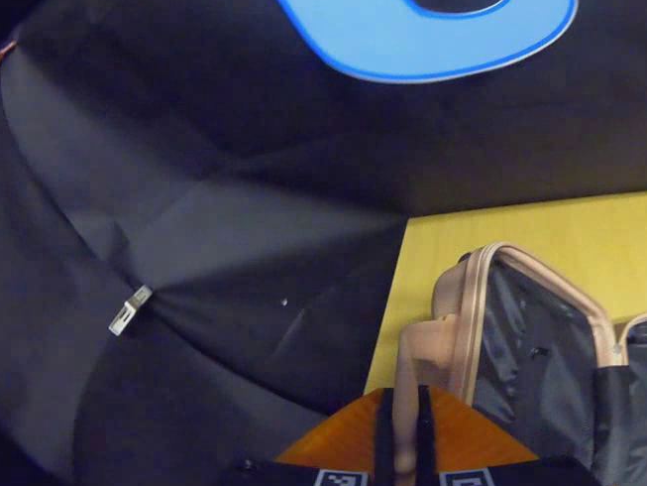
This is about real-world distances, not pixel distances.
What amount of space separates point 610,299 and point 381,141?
1.298ft

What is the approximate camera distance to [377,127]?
36.9 cm

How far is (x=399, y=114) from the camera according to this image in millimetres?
344

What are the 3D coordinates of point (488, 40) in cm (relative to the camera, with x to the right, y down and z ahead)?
(14.1, -22.6, 21.5)

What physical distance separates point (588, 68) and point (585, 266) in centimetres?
30.8

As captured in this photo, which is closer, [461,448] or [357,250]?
[461,448]

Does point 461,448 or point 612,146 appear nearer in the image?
point 461,448

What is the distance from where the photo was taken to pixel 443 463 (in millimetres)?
69

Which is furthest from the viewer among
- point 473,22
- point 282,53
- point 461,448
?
point 282,53

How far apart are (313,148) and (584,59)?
0.365 m

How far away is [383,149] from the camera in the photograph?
1.320 feet

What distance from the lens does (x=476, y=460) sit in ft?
0.218

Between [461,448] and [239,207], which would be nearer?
[461,448]

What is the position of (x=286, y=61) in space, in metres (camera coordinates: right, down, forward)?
(-0.055, -0.223, 0.299)

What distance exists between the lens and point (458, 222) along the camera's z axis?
499 millimetres

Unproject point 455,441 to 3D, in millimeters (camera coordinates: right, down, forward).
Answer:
(39, 77, 80)

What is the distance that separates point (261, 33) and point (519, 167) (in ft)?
1.267

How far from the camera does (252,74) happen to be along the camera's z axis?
32.2 cm

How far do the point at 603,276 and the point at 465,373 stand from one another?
0.355m

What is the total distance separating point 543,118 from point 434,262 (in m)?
0.297

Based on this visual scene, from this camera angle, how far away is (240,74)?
32.4 cm

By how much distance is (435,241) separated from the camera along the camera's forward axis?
0.500 meters

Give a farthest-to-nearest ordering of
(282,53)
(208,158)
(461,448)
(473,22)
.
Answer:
(208,158) → (282,53) → (473,22) → (461,448)
